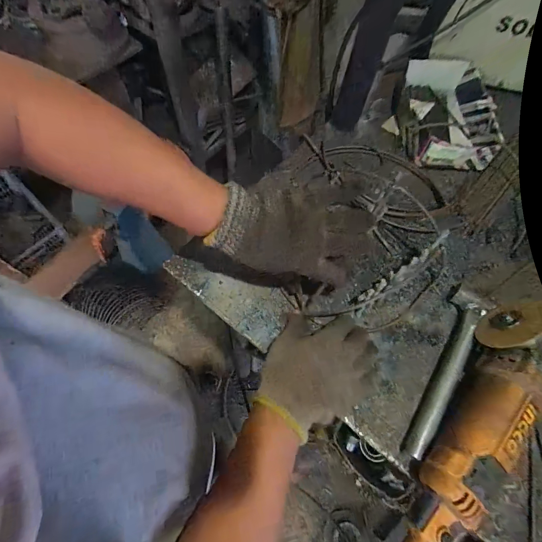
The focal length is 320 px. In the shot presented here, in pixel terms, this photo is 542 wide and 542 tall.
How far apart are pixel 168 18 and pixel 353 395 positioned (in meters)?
1.12

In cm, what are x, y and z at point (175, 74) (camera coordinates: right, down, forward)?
(-35.2, -72.5, 118.5)

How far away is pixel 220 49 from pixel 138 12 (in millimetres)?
290

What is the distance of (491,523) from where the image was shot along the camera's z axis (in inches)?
13.63

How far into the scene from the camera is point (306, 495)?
1.10 meters

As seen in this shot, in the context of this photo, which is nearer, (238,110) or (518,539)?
(518,539)

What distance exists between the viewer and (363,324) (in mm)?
445

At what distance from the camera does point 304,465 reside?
114.3 cm

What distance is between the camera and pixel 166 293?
1.39 m

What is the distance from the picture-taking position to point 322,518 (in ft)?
3.46

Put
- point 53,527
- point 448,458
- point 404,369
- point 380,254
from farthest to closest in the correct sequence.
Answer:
point 380,254, point 404,369, point 448,458, point 53,527

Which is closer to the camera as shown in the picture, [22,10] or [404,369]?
[404,369]

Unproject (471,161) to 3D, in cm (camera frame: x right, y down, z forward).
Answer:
(35.7, -19.4, 57.2)

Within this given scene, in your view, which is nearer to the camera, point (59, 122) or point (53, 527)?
point (53, 527)

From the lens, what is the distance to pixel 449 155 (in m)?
0.55

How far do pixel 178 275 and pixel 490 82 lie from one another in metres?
0.74

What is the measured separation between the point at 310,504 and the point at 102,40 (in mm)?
1550

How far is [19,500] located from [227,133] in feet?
4.51

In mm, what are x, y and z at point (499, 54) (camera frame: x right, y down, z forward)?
(443, -419, 624)

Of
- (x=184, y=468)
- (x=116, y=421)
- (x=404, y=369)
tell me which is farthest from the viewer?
(x=404, y=369)

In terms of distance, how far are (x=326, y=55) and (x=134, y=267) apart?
1.06m

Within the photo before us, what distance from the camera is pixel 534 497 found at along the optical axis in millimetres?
361

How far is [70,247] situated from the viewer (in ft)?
4.14
